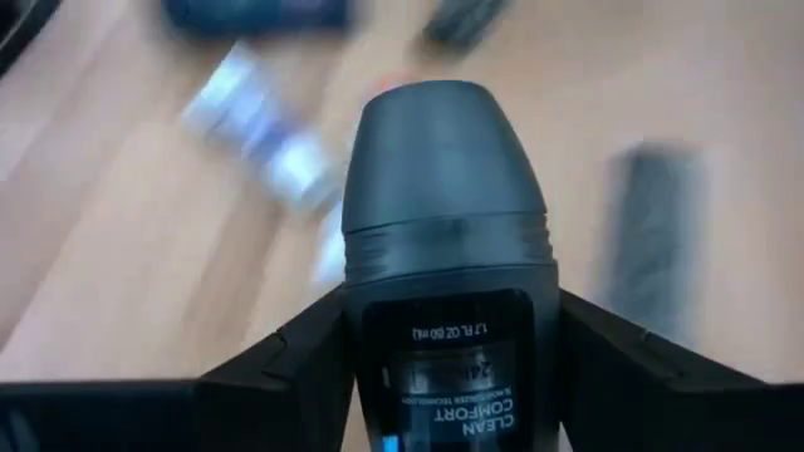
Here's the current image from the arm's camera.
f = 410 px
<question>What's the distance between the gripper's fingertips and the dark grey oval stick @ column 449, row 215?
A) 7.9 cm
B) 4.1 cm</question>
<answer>B)</answer>
